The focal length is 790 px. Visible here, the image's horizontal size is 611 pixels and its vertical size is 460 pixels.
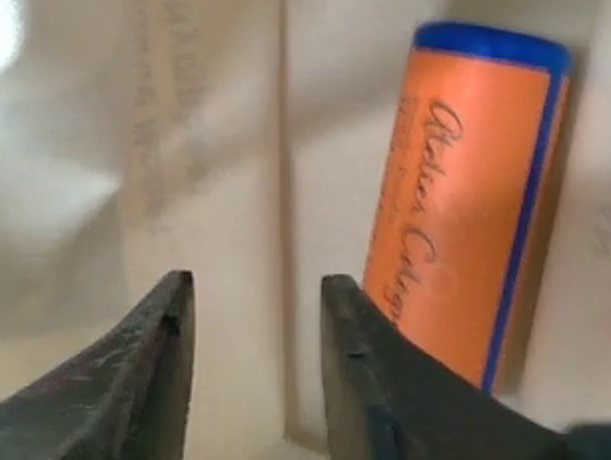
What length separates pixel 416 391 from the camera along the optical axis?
0.089m

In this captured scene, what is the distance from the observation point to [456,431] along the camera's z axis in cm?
7.7

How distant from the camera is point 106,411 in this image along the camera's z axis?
0.267 ft

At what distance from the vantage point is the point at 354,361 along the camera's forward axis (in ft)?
0.335

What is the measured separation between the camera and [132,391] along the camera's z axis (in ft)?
0.297
